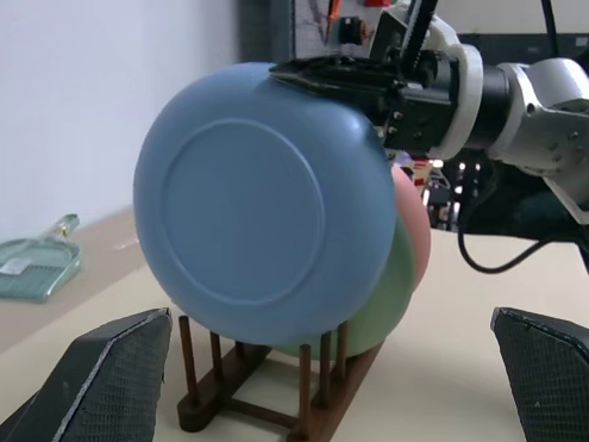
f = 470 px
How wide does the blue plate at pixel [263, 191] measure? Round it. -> My estimate is 6 inches.
